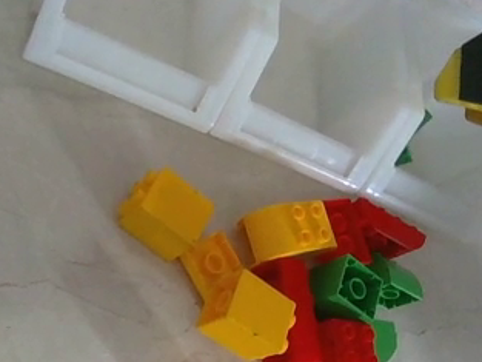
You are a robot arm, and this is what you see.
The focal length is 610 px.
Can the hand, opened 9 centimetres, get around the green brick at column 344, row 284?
yes
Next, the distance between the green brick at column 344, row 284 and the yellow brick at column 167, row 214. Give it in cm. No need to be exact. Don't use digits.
thirteen centimetres
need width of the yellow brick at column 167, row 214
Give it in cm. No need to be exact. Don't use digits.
five centimetres
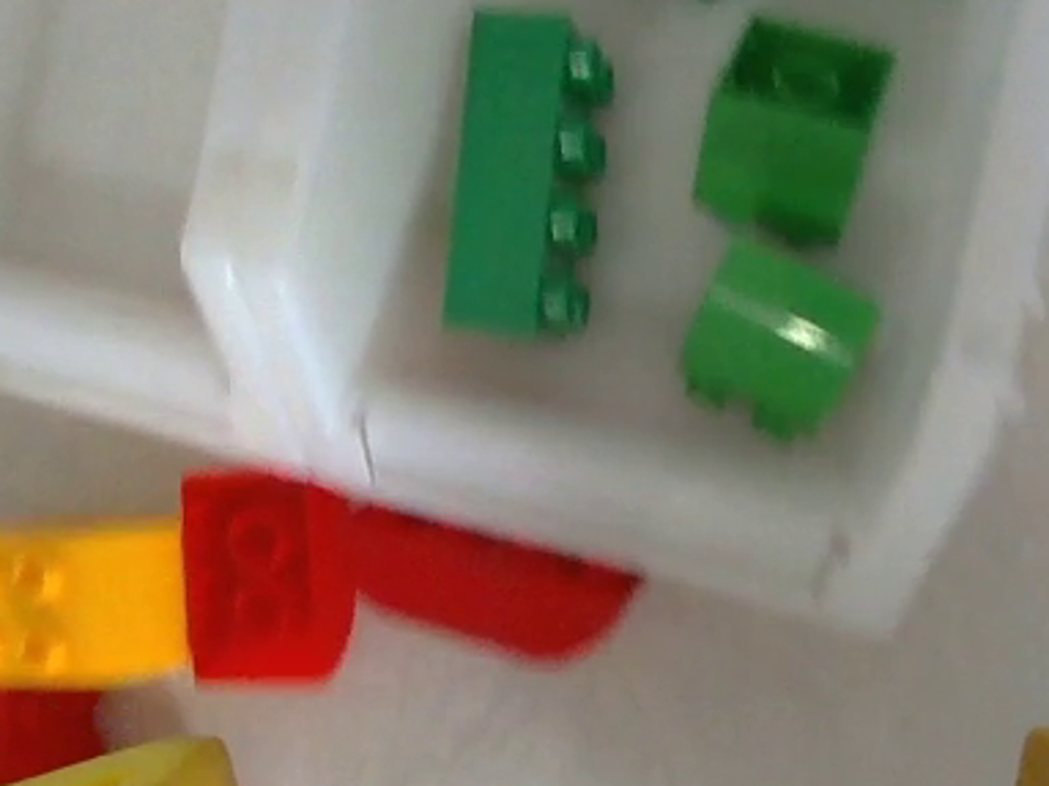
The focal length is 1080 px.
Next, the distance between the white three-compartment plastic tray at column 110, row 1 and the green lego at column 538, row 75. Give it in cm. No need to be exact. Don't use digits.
thirteen centimetres
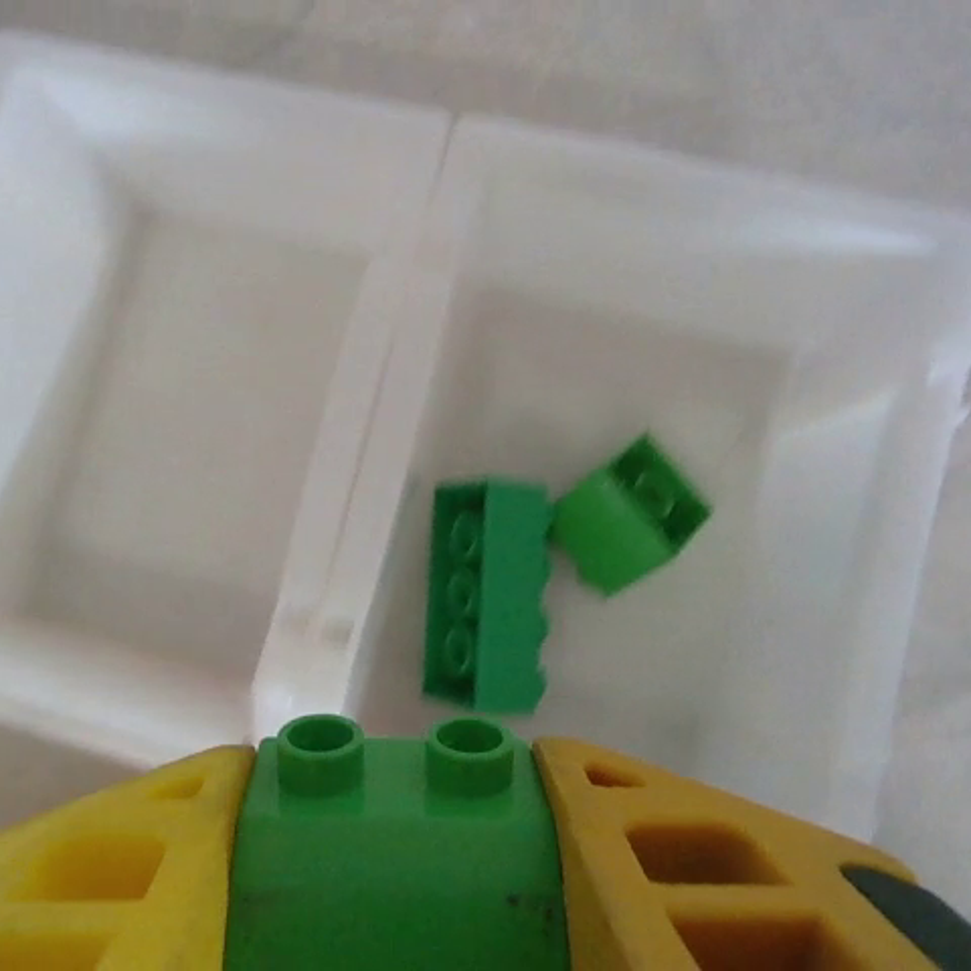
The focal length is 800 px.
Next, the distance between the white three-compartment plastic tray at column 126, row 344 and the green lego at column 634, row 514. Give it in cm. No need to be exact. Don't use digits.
seventeen centimetres
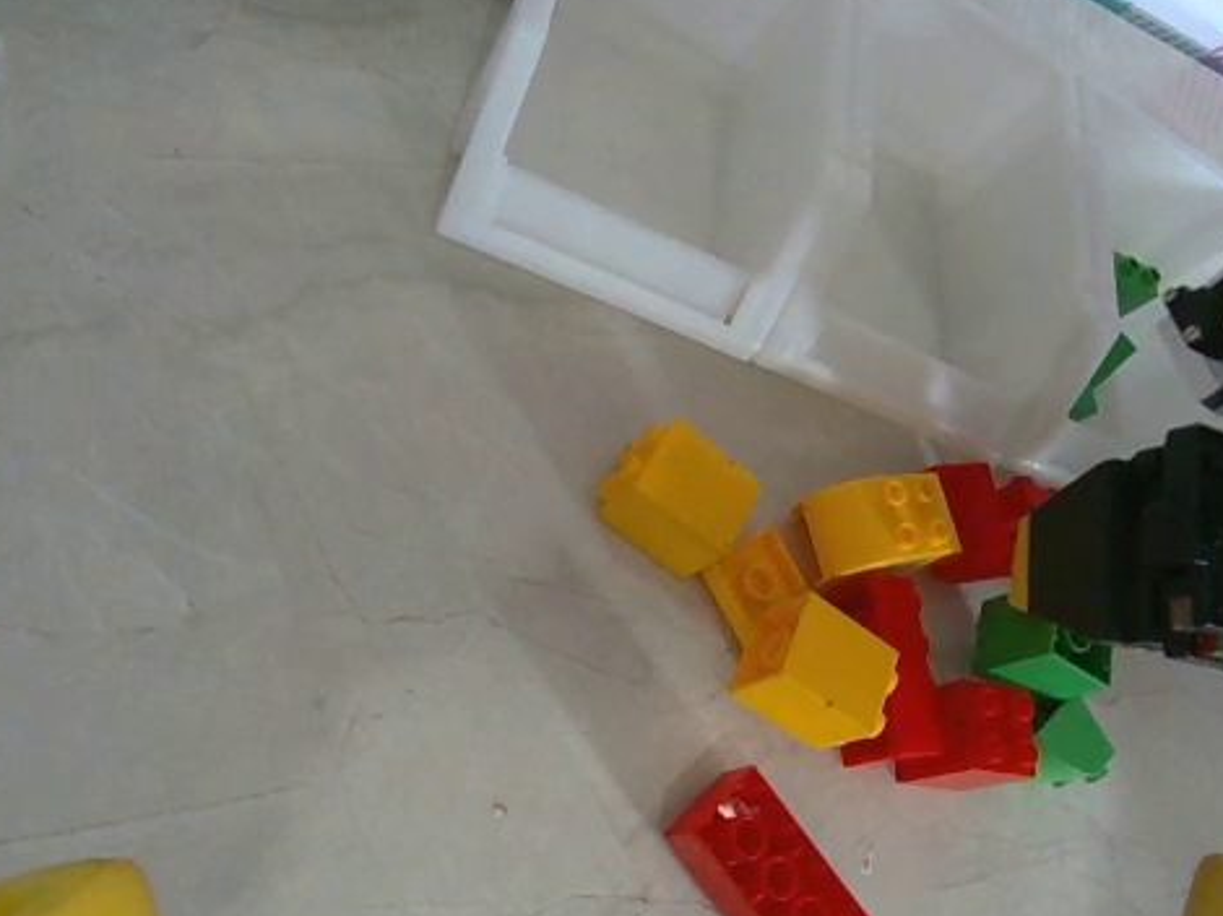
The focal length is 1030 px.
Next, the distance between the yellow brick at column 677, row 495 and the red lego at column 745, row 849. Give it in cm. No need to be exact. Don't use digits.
eleven centimetres
